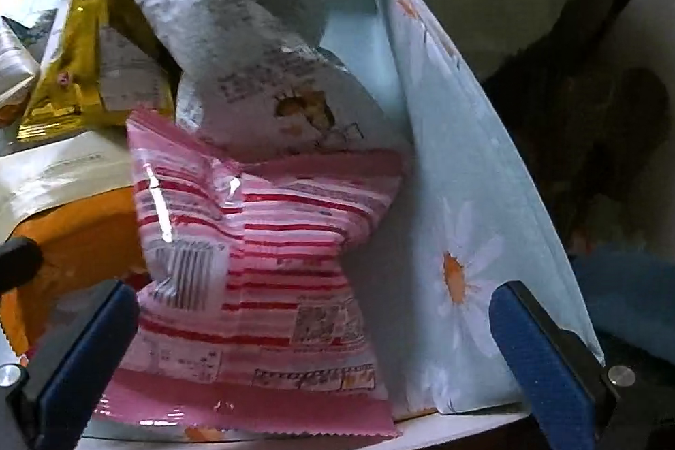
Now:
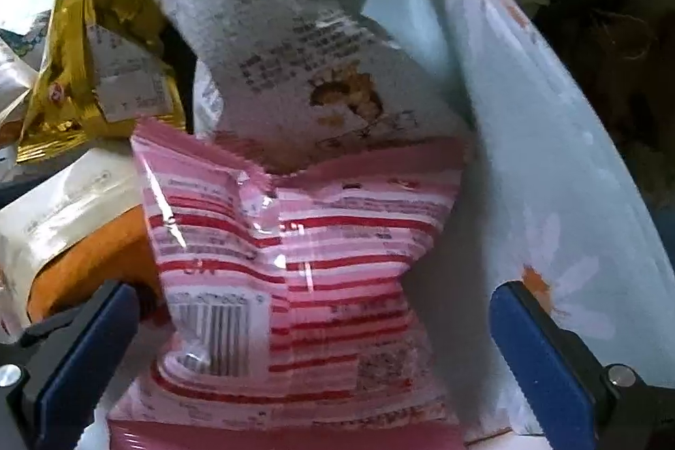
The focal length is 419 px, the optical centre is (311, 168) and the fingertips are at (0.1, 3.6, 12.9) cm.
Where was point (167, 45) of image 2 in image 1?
[162, 56]
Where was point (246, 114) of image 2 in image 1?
[221, 120]
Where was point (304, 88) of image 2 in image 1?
[269, 101]
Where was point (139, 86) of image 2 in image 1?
[138, 82]
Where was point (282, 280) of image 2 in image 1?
[240, 237]
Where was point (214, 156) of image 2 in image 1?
[194, 145]
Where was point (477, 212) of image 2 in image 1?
[409, 213]
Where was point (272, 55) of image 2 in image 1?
[245, 73]
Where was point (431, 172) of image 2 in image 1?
[373, 177]
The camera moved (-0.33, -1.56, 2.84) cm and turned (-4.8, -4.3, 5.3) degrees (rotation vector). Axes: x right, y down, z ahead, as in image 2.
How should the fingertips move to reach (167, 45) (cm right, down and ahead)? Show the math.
Match in image 1: (162, 56)
Lens distortion: too large to triangulate
Depth by eye: about 17.0 cm
Right of the camera: about -6.3 cm
Down from the camera: about -5.4 cm
Offset = (right, down, depth) - fingertips = (-6.3, -5.4, 17.0) - (0.1, 3.6, 12.9) = (-6.4, -9.0, 4.1) cm
Between the fingers? no
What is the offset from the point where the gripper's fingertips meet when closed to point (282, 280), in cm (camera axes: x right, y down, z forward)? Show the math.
Match in image 1: (240, 237)
Lens distortion: small
Corrected for the turn = (240, 237) rotated by (4.8, 4.3, -5.3) degrees = (277, 206)
Disparity in y = 206 - 280 = -74 px
Pixels from centre = 206 - 168 = 38 px
Depth = (focal length * move down - pixels from centre * move ahead) / disparity = (419 * (-1.56) - 38 * 2.84) / (-74) = (-653.64 - 107.92) / (-74) = -761.56 / (-74) = 10.3 cm
Right of the camera = (x - centre x) * depth / focal length = (282 - 311) * 10.3 / 419 = -0.7 cm
Down from the camera = (y - centre y) * depth / focal length = (280 - 168) * 10.3 / 419 = 2.8 cm
Offset = (right, down, depth) - fingertips = (-0.7, 2.8, 10.3) - (0.1, 3.6, 12.9) = (-0.8, -0.8, -2.6) cm
Between the fingers? maybe
